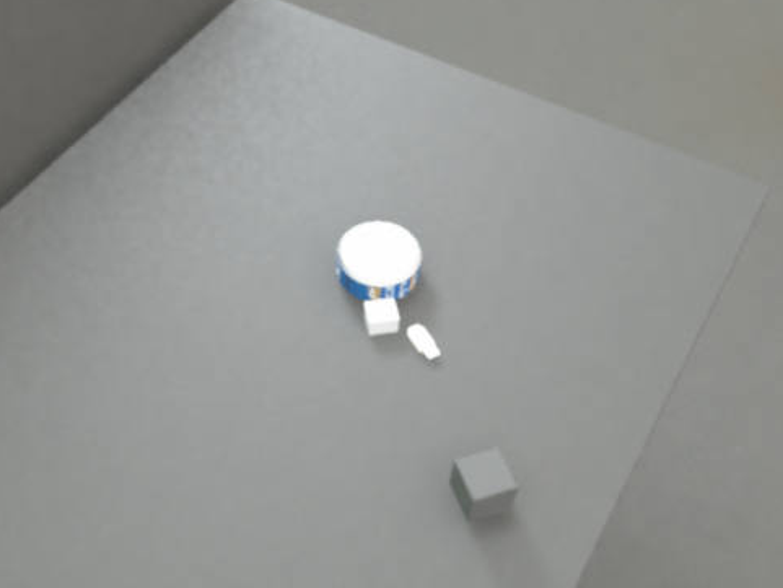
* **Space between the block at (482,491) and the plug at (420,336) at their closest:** 12.9 cm
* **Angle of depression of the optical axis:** 50°
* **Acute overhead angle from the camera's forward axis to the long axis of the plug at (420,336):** 34°
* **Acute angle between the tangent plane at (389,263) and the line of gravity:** 90°
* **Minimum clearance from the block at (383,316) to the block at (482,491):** 17.4 cm
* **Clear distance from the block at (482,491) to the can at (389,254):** 20.8 cm
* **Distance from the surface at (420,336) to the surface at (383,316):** 4.1 cm
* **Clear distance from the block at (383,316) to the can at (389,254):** 0.8 cm
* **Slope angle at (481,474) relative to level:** 0°
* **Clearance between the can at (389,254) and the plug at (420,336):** 3.9 cm
